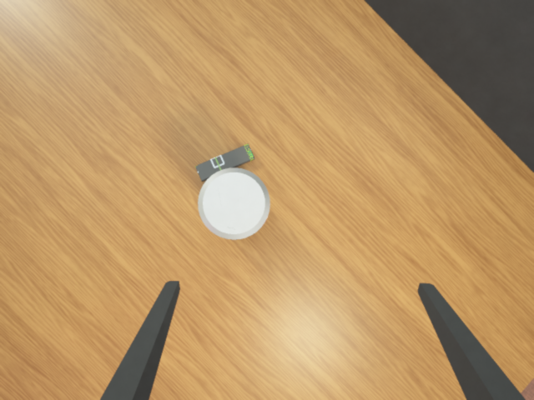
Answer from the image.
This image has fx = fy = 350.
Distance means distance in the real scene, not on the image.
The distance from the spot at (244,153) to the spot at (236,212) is 144 millimeters.
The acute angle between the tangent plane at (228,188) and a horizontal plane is 0 deg.
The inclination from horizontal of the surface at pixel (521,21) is 90 deg.
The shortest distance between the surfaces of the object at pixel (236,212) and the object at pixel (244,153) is 18 millimeters.
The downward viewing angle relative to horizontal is 84 deg.
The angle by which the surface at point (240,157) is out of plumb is 90 deg.
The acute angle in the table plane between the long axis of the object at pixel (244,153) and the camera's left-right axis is 24 deg.
